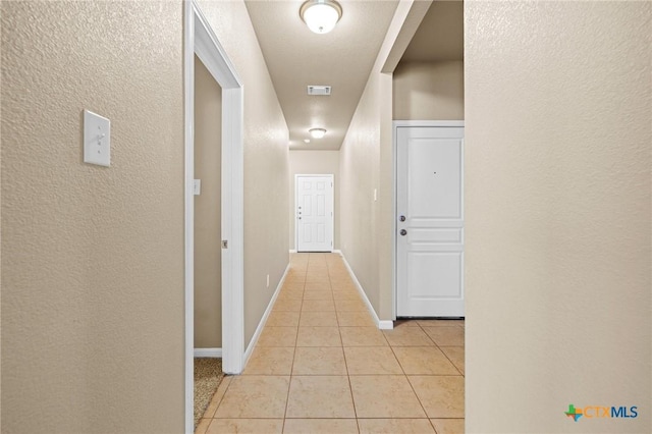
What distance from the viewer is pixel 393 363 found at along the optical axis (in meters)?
2.31

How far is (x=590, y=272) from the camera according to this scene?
0.74m

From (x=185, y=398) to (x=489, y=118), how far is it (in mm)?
1594

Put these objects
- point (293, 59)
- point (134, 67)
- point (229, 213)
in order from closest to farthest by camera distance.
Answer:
1. point (134, 67)
2. point (229, 213)
3. point (293, 59)

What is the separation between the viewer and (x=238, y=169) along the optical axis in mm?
2160

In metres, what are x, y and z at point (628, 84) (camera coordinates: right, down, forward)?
(0.61, -0.27, 0.65)

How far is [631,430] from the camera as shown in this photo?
653mm

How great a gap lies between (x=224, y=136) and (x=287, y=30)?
1.13 m

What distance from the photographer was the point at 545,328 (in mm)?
875

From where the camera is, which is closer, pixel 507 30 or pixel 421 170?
pixel 507 30

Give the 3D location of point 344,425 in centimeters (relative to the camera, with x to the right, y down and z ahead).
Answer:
(10, 106, 164)

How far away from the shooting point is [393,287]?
10.1 feet

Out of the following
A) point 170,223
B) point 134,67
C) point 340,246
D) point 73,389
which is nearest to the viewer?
point 73,389

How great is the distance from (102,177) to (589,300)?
120 centimetres

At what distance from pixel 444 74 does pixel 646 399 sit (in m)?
3.16

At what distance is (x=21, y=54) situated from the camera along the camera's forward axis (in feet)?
1.92

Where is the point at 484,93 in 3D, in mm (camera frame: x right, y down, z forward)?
(574, -449, 1174)

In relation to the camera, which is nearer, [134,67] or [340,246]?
[134,67]

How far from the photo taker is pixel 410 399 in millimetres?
1865

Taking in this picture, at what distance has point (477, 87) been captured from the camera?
1.23m

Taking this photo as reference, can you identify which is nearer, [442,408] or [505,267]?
[505,267]

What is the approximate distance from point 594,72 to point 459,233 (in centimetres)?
269

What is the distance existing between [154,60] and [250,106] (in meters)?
1.50
